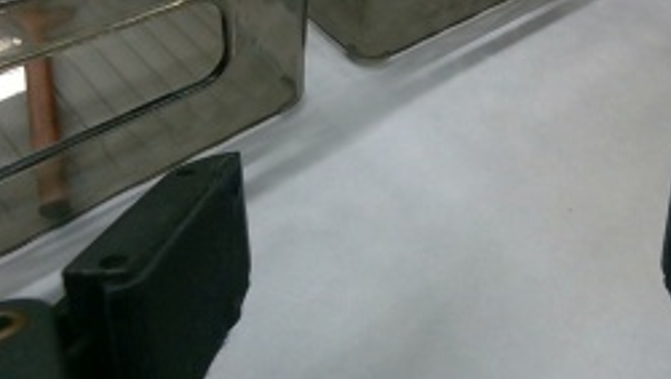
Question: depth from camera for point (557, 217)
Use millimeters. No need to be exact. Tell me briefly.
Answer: Its depth is about 192 mm.

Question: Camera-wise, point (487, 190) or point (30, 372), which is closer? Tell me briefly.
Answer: Point (30, 372) is closer.

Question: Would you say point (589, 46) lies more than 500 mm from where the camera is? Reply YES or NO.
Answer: NO

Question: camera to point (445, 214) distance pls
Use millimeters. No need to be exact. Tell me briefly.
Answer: The camera is 190 mm from point (445, 214).

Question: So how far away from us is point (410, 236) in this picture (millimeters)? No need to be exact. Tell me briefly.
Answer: 184 mm, roughly.

